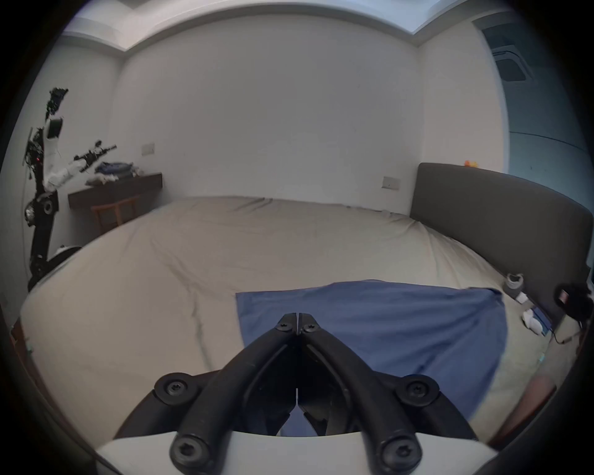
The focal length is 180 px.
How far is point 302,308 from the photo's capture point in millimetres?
340

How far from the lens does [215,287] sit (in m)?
0.369

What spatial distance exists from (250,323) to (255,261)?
0.228 m

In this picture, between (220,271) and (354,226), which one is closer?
(220,271)

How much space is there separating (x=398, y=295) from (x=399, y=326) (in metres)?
0.111

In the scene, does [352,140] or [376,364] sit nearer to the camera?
[376,364]

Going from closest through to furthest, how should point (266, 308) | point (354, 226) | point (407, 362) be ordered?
point (407, 362)
point (266, 308)
point (354, 226)

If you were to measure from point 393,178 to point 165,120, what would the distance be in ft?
6.672

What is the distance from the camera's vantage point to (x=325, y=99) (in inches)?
41.39

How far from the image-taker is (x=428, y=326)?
0.935ft

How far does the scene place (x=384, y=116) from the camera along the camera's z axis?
109.5 centimetres

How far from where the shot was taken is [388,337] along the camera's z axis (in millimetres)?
270

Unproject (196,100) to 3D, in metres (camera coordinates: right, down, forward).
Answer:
(-0.815, -1.111, 0.980)

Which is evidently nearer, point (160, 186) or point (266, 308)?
point (266, 308)

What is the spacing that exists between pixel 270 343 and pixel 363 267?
490 mm

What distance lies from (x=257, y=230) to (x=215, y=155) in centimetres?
90.4

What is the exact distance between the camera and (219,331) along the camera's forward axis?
0.861 ft

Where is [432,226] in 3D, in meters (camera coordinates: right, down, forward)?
(1.022, -0.087, 1.088)

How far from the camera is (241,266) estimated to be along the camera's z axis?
0.464 meters

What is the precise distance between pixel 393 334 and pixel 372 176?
1.302m

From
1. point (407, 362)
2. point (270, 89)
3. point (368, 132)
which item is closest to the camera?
point (407, 362)

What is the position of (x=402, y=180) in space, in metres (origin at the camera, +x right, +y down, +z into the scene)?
(0.905, -0.503, 1.299)

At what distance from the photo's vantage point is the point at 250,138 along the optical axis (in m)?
1.155
